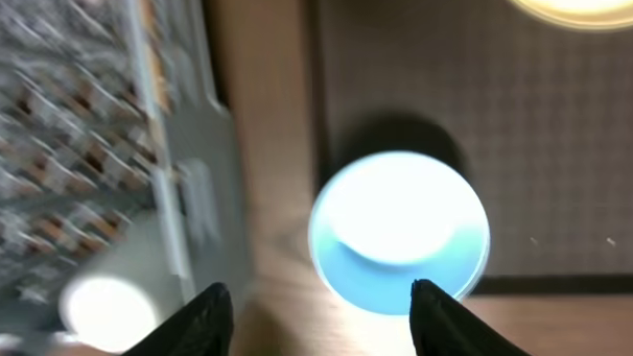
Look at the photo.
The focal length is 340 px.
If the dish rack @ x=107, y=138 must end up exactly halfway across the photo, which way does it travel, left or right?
right
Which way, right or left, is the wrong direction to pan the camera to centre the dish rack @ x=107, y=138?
right
